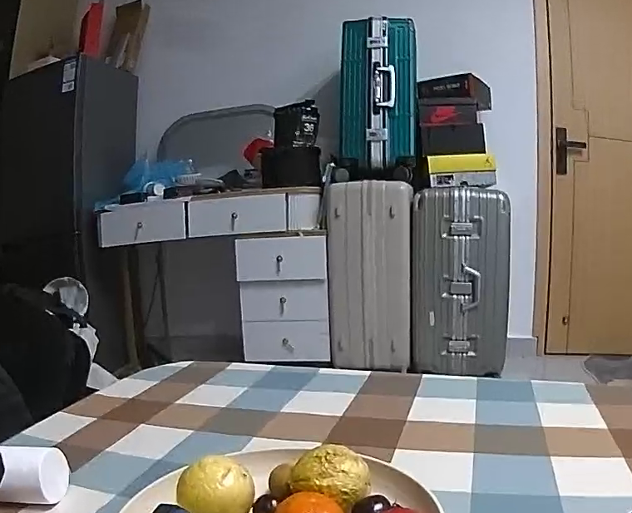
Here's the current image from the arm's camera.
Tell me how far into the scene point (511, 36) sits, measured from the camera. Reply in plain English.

Along the camera's viewing axis, point (511, 36) is 6.9ft out.

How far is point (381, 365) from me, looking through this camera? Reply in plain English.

The range from the camera to point (381, 365) is 6.0ft.

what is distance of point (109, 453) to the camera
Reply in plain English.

The range from the camera to point (109, 453) is 1.4ft.

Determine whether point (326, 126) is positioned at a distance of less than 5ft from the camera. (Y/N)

N

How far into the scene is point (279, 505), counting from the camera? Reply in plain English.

Point (279, 505) lies at roughly 0.9ft from the camera.

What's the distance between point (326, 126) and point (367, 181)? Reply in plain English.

Between point (326, 126) and point (367, 181), the distance is 1.5ft.

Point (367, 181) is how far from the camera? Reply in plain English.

The depth of point (367, 181) is 5.9ft.

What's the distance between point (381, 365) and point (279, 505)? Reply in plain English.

The estimated distance from point (279, 505) to point (381, 365) is 5.3ft.

